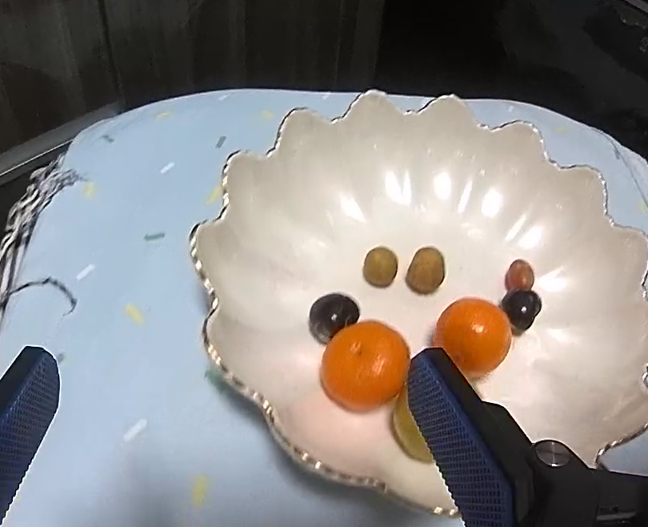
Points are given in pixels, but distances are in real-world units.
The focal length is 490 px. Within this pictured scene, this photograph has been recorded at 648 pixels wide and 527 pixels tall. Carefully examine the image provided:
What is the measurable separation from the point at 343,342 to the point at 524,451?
17.2 cm

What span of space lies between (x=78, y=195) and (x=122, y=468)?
0.21 metres

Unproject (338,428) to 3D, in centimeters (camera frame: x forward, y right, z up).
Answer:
(24.4, 0.9, -8.5)

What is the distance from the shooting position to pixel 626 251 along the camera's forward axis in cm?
28.6

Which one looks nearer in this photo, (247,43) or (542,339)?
(542,339)

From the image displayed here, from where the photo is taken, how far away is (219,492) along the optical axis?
0.23 meters

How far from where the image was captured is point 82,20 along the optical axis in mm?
396

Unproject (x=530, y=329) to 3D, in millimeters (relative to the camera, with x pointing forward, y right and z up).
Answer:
(305, 139, -45)

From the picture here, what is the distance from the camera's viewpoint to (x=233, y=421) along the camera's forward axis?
25.4 cm

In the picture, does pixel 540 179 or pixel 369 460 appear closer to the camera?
pixel 369 460

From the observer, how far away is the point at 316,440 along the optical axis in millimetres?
218

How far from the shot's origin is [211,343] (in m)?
0.21

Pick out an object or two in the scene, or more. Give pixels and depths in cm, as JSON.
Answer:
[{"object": "blue cloth", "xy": [150, 468], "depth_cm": 22.9}]

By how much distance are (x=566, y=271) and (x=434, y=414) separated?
263mm

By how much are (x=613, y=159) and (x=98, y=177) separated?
0.47 m

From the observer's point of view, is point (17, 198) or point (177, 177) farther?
point (17, 198)

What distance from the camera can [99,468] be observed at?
8.79 inches

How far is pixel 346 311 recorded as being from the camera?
274 millimetres
